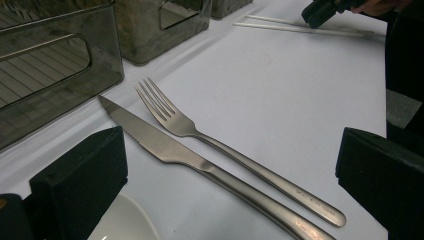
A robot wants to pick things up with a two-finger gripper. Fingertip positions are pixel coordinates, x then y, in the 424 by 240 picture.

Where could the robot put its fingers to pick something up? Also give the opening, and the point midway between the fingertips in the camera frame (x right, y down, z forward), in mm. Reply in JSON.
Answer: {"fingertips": [[134, 113], [170, 90]], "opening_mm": 45, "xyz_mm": [-56, -18, 206]}

